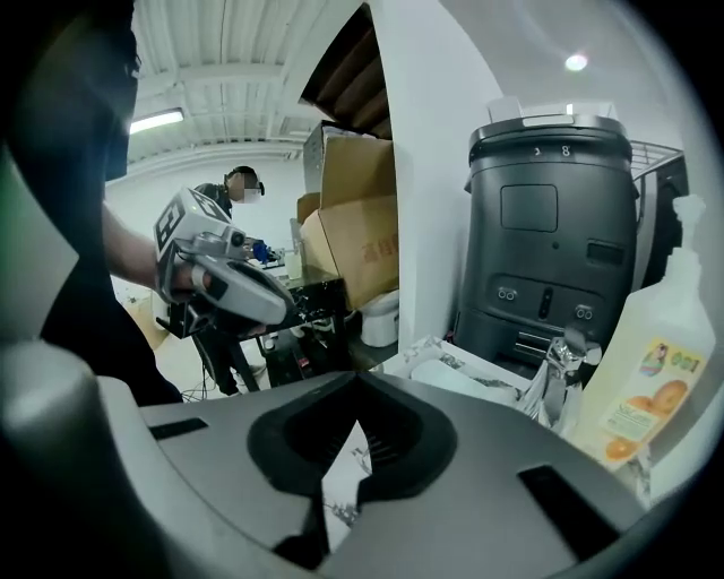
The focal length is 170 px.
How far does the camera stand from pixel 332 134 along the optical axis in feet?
3.725

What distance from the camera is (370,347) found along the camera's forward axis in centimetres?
112.5

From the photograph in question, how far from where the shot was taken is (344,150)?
1.560 feet

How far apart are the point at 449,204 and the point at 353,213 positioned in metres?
0.432

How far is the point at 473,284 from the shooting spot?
0.526m

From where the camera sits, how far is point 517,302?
15.42 inches

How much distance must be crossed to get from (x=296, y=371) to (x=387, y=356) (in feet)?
1.771

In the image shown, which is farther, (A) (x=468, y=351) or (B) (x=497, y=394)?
(A) (x=468, y=351)

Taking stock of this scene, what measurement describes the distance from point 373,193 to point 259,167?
298.0 centimetres

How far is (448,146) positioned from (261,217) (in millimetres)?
2902

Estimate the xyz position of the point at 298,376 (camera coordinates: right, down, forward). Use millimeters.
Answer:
(-330, 470, 805)

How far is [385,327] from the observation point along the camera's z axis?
3.554ft

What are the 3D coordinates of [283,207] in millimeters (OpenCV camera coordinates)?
(-1363, -1377, 2699)

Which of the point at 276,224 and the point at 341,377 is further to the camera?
the point at 276,224

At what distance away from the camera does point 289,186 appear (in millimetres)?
2678

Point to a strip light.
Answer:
[156, 117]

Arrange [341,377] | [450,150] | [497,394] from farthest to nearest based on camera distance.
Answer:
[450,150]
[497,394]
[341,377]

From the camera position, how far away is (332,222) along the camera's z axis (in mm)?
663
